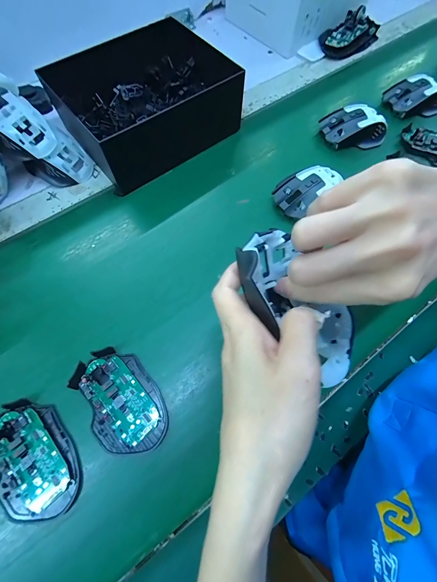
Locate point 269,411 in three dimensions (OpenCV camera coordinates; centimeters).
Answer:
(2.4, 5.7, 12.5)

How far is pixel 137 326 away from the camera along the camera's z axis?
12.66 inches

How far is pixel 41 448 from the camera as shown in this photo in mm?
262

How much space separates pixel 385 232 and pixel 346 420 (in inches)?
9.49

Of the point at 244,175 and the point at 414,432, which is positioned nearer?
the point at 414,432

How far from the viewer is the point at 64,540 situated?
24.6 cm

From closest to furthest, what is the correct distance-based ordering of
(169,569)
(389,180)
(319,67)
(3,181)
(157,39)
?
(389,180) < (169,569) < (3,181) < (157,39) < (319,67)

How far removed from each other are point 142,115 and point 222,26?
337 mm

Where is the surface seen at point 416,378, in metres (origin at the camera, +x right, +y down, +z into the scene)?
(0.183, 0.081, 0.243)

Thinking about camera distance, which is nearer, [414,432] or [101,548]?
[414,432]

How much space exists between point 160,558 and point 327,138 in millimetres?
569

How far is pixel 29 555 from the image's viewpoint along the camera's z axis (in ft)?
0.784

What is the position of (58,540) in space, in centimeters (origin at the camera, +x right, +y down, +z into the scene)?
(-14.9, 23.3, 24.5)

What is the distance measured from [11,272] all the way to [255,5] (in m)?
0.640

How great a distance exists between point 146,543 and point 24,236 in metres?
0.388

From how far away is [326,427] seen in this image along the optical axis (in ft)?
0.923

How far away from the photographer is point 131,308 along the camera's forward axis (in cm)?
33.3

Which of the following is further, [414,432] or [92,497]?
[92,497]

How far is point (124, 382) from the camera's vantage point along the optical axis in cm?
28.6

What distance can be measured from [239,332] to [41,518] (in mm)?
275

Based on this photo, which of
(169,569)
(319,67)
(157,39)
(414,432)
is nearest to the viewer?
(414,432)

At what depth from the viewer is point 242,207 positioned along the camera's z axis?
0.380m

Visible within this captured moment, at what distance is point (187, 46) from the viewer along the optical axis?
1.357ft
